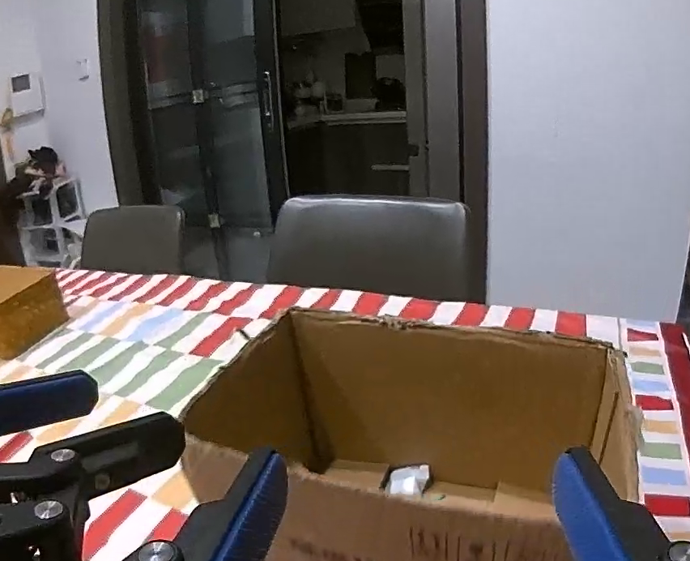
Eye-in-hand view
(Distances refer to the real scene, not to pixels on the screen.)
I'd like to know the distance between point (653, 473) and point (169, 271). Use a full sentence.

A string stretched from point (653, 473) to point (169, 271) would measure 0.880 m.

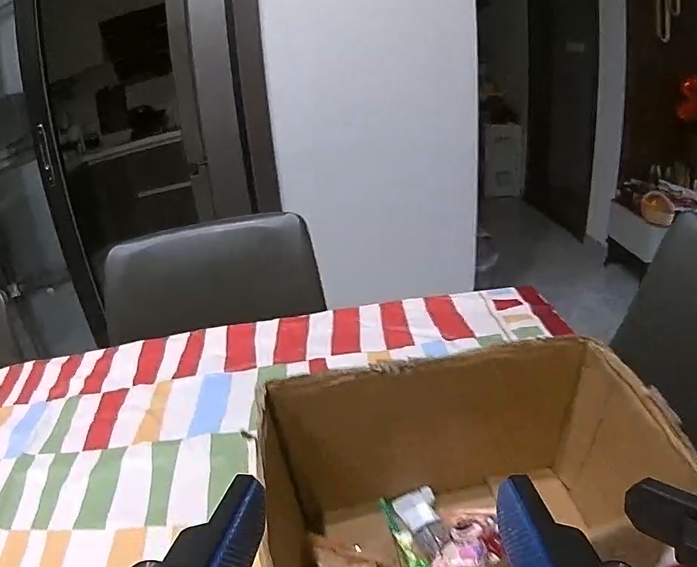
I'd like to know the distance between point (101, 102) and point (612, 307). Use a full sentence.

A string stretched from point (101, 102) to point (612, 307) would measure 3.706 m.

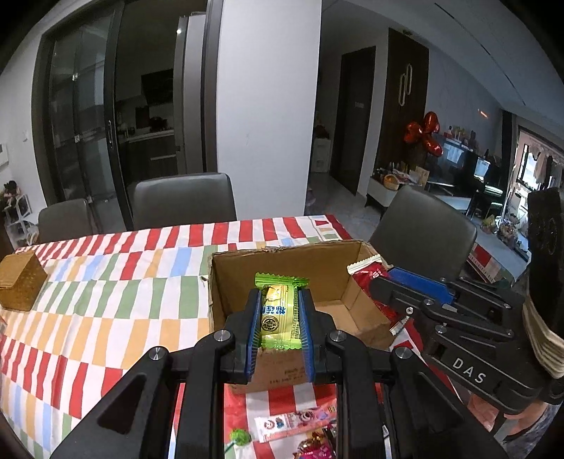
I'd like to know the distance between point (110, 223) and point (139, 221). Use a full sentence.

A string stretched from point (110, 223) to point (139, 221) would measure 1.177 m.

